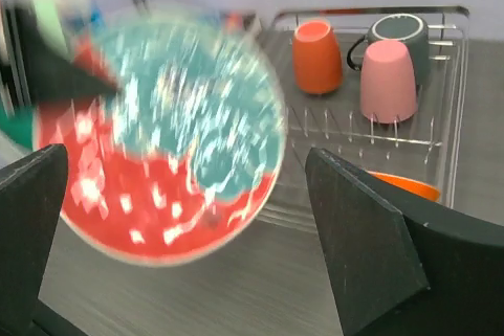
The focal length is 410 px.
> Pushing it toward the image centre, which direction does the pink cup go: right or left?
left
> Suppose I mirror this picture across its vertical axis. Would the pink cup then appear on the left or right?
left
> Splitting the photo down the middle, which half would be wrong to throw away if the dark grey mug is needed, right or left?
right
